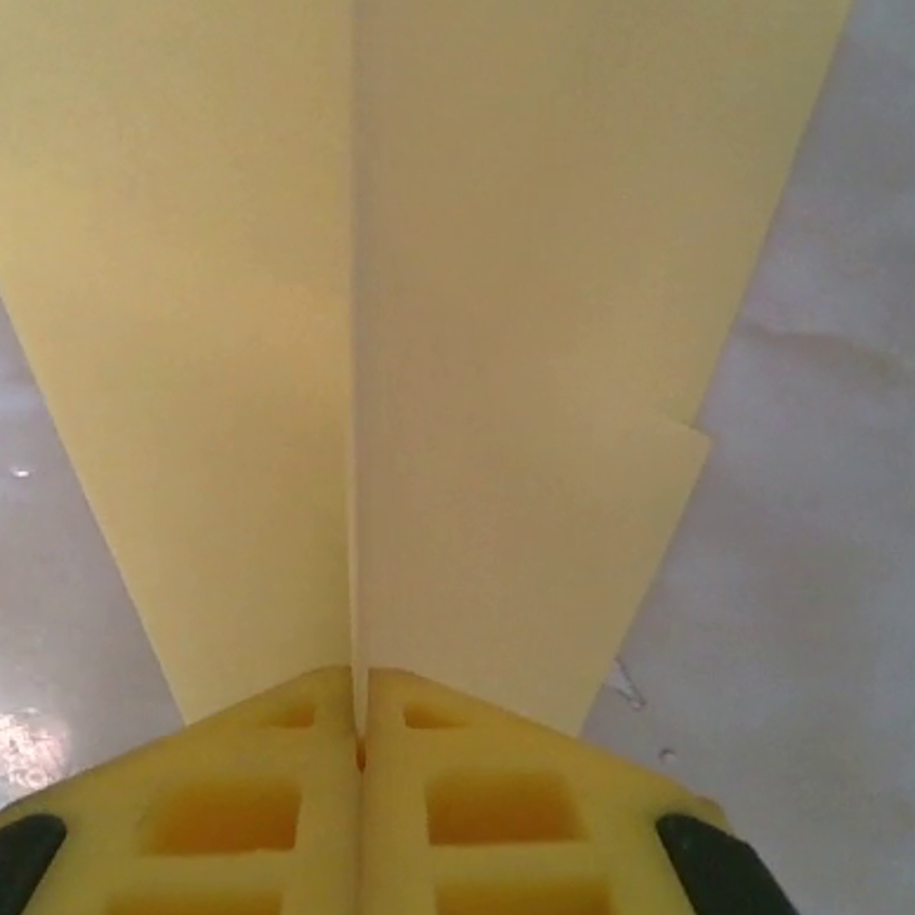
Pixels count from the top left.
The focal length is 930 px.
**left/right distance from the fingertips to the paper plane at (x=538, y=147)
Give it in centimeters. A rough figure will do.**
2 centimeters right

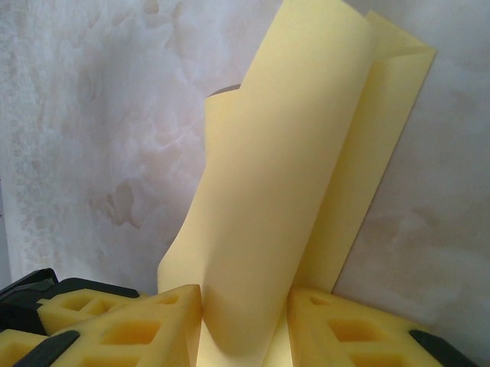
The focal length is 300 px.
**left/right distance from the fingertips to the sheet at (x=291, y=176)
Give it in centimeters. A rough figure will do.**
1 centimeter right

